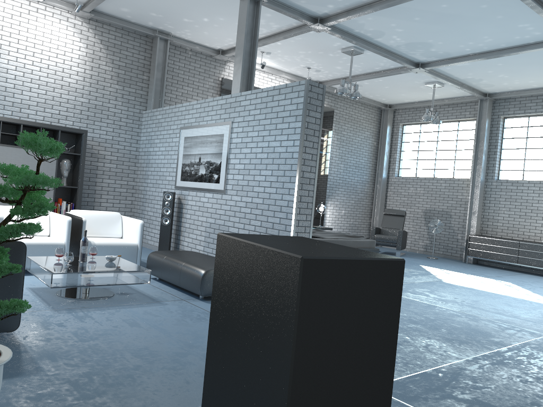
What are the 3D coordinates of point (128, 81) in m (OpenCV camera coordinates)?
(-2.64, -2.25, 8.69)

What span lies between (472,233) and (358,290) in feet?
37.9

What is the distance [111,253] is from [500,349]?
4.31 metres

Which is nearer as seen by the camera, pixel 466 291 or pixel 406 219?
pixel 466 291

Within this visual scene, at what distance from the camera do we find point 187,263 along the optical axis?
4.98 metres

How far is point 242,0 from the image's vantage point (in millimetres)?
6612

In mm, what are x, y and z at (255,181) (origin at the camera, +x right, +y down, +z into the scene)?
(-201, -283, 6056)

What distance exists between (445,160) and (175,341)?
10443mm

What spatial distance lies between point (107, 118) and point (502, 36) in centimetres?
681

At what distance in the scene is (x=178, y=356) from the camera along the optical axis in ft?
10.2

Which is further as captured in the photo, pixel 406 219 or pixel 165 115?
pixel 406 219

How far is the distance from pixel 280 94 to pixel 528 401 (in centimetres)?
413

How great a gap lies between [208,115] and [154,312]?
371 cm

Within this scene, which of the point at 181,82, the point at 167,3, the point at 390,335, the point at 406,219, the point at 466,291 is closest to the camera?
the point at 390,335

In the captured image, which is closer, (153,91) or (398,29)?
(398,29)

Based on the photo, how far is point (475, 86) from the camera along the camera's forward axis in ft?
34.5

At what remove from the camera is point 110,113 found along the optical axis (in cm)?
851

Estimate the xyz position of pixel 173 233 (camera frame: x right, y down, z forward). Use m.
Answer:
(-1.59, 0.49, 7.66)

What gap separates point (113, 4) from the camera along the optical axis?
7.67 meters

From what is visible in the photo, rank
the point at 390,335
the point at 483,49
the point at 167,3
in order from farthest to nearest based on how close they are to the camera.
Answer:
1. the point at 483,49
2. the point at 167,3
3. the point at 390,335

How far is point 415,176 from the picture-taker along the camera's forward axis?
1286 centimetres

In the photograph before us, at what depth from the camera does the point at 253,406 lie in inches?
23.2

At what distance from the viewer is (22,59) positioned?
24.8 feet
